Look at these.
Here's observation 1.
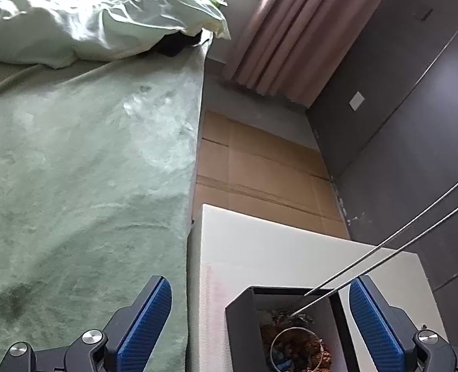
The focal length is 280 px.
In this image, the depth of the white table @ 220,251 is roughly 306 mm.
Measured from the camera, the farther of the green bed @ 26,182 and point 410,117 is point 410,117.
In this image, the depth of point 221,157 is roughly 1146 mm.
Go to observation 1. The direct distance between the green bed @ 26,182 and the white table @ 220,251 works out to 234 mm.
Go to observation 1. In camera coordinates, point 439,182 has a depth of 753 mm.
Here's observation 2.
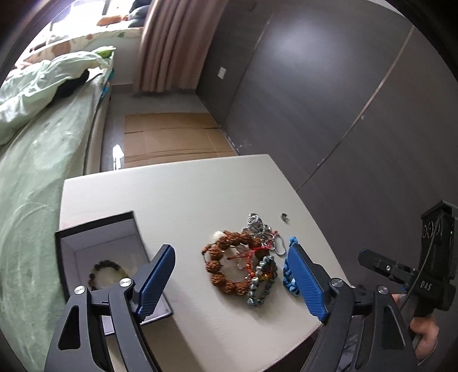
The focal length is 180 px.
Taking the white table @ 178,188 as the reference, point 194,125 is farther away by 875 mm.
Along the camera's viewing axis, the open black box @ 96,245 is 169 mm out.
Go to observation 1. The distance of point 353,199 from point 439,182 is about 441 mm.
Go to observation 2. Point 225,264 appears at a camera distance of 224 mm.
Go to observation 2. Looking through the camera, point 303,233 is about 297 mm away.
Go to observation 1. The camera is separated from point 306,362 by 222 mm.
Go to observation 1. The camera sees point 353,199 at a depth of 1159 mm.
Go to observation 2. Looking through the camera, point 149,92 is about 1266 mm away.
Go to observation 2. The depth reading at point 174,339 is 144 mm.
